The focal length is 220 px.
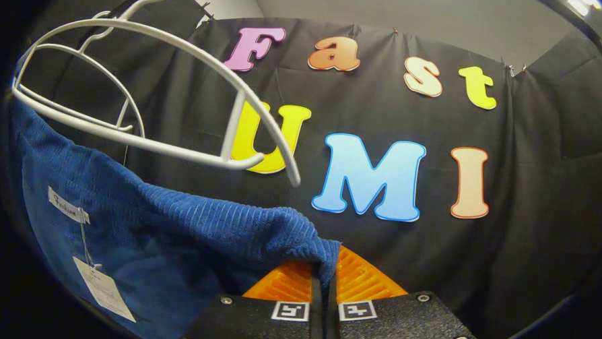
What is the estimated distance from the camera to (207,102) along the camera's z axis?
33.55 inches

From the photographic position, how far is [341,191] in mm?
699

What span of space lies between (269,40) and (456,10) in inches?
80.78

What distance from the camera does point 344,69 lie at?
0.777m

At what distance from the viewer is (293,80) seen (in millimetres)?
803

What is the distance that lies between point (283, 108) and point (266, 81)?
0.170 metres

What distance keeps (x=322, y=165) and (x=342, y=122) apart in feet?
0.614

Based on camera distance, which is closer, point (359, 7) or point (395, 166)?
point (395, 166)

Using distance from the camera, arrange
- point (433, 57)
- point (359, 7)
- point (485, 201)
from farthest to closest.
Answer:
point (359, 7) → point (433, 57) → point (485, 201)

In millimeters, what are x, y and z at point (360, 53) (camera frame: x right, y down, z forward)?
(255, -561, 786)

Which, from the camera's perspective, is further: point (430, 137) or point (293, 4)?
point (293, 4)

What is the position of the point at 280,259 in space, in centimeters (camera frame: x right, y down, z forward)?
(-1.3, 6.3, 12.3)

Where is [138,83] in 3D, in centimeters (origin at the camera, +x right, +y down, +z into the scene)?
(-82.3, -44.3, 76.5)

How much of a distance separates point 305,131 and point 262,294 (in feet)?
2.316

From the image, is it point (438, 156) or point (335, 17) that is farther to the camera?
point (335, 17)

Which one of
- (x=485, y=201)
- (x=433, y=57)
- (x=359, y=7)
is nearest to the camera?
(x=485, y=201)

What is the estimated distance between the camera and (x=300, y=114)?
0.774 metres

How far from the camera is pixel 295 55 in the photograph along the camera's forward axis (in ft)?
2.709

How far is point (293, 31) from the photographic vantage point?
85.3 centimetres

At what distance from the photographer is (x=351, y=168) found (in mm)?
704

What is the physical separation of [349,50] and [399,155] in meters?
0.560

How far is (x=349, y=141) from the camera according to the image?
2.371 ft

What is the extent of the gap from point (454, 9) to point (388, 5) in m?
0.741
